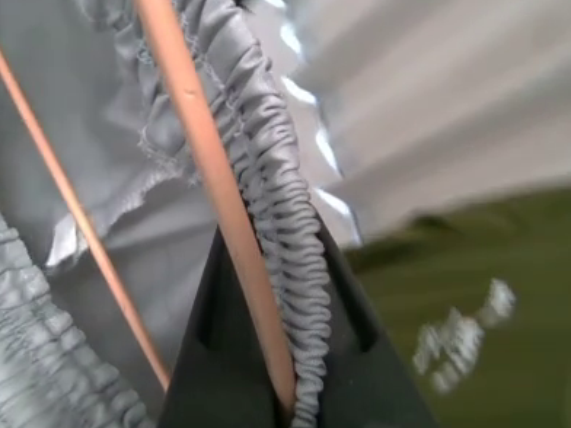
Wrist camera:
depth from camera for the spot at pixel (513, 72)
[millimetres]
1164 mm
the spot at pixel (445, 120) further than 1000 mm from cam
yes
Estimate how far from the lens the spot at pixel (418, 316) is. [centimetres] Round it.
58 cm
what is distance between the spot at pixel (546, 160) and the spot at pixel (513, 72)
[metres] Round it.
0.22 m
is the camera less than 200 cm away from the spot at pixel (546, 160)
yes
